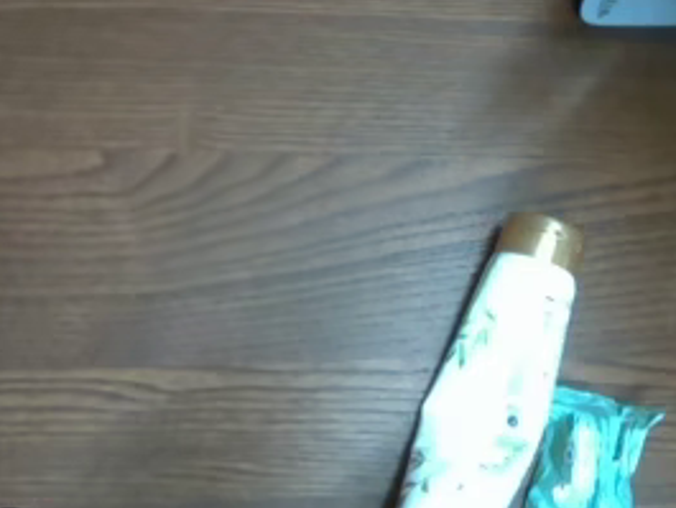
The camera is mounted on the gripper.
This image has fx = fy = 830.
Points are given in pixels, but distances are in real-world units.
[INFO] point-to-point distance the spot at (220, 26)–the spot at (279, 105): 6.0 centimeters
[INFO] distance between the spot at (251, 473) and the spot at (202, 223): 14.1 centimeters
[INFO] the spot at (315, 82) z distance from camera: 50.3 centimeters
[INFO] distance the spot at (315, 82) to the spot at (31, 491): 27.1 centimeters
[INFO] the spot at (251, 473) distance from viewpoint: 45.5 centimeters
